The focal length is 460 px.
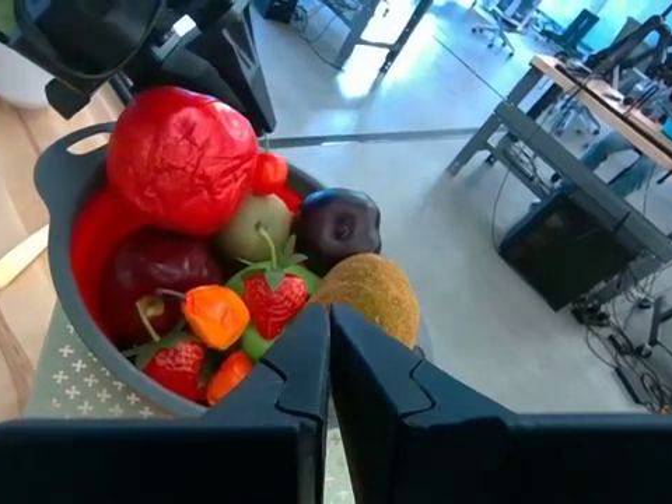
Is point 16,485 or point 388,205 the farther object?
point 388,205

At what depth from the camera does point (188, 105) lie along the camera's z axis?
8.50 inches

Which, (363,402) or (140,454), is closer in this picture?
(140,454)

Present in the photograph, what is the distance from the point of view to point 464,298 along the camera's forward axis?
2272 mm

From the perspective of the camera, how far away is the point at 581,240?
95.31 inches

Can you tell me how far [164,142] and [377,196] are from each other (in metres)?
2.305

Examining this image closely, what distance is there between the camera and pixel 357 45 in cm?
338.8

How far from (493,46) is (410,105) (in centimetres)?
241.3

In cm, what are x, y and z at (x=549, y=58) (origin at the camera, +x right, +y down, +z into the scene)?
(109.6, -100.1, 244.0)

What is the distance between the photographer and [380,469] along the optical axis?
70 mm

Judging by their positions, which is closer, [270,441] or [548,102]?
[270,441]

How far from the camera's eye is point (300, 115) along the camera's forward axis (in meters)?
2.656

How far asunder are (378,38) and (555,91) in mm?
1348

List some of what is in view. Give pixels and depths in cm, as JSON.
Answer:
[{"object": "dark plum", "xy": [338, 221], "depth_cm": 27.2}, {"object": "big red apple", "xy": [182, 158], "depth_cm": 21.8}, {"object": "bowl", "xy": [59, 210], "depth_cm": 20.5}, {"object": "kiwi", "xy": [370, 293], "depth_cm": 21.8}]

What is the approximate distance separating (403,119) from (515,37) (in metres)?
2.759

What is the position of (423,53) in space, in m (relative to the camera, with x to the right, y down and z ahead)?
(0.860, -1.967, 4.598)

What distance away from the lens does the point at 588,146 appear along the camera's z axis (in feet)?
11.258

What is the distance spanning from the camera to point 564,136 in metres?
3.255
